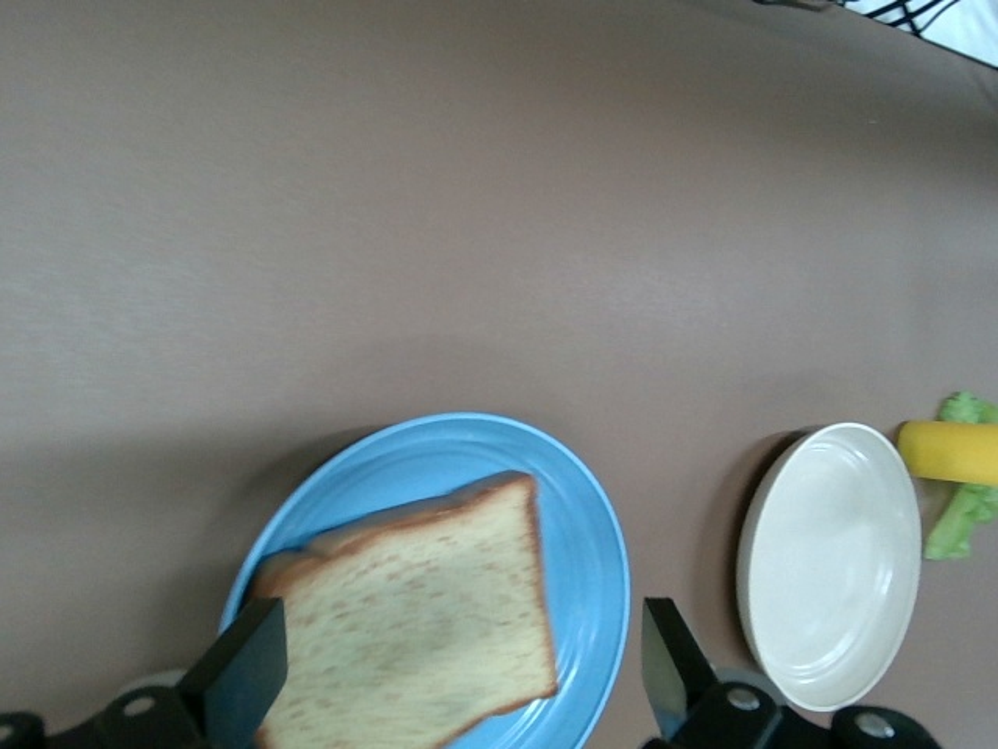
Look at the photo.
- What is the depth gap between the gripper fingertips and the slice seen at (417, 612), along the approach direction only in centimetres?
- Something like 9.9 cm.
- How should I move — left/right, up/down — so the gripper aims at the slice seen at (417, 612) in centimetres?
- 2.8 cm to the left and 4.9 cm down.
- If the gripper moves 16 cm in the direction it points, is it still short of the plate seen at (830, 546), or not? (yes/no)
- yes
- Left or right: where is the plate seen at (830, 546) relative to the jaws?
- That's right.
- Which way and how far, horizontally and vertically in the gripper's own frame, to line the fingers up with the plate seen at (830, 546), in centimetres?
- It's 25.8 cm to the right and 8.9 cm down.
